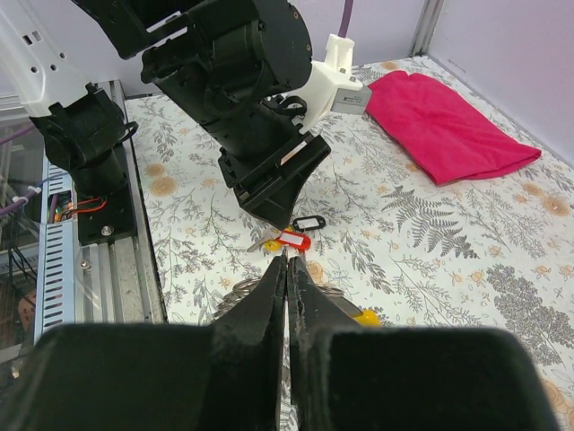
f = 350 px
<question>Calculate the distance from pixel 239,79 to pixel 109,314. In centimeters, please.</question>
<answer>30.5 cm</answer>
<question>Do you think pixel 409,141 or pixel 278,175 is closer to the camera?</question>
<answer>Pixel 278,175</answer>
<question>Between pixel 49,13 and pixel 343,237, which is further from where the shot was taken?</question>
<answer>Pixel 49,13</answer>
